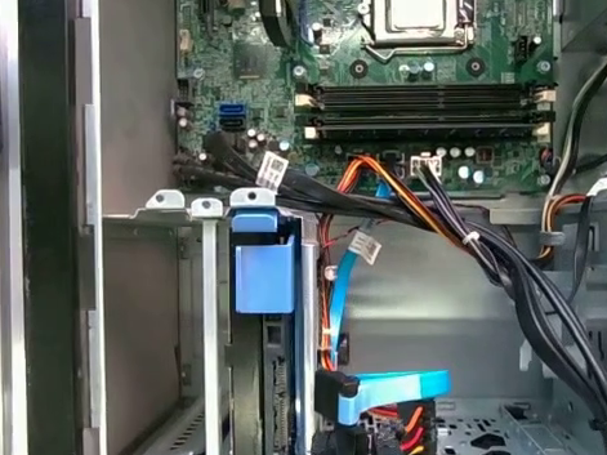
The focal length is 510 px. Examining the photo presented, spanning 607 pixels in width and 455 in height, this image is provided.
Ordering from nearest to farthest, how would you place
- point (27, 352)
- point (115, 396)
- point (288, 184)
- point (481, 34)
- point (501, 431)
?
point (27, 352) → point (115, 396) → point (288, 184) → point (501, 431) → point (481, 34)

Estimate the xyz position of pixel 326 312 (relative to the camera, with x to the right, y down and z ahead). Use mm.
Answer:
(13, 47, 279)

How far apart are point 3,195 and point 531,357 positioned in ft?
1.215

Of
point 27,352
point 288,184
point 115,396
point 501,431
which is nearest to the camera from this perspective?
point 27,352

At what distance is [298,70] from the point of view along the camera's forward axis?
33.5cm

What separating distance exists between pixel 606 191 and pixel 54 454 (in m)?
0.272

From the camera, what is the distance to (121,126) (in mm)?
258

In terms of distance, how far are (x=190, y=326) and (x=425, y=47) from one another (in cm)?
24.4

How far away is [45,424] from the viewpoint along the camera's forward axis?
18.5cm

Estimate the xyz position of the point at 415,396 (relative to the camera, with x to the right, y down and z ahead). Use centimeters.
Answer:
(3.7, 5.5, 16.2)

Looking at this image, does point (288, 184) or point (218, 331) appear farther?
point (288, 184)

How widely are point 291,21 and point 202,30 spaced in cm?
7.4

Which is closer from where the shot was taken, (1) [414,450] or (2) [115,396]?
(1) [414,450]

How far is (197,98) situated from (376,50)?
0.121 metres

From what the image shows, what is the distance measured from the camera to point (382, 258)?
1.142 ft

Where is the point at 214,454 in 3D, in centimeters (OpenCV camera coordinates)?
(-3.5, 9.0, 20.0)

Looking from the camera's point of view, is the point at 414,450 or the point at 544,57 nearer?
the point at 414,450

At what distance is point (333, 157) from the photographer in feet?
1.096

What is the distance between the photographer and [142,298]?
0.289m

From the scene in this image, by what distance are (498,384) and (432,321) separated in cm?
6.3

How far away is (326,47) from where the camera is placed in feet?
1.101

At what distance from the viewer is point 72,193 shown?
0.613 ft

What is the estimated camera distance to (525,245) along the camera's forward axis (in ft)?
1.093
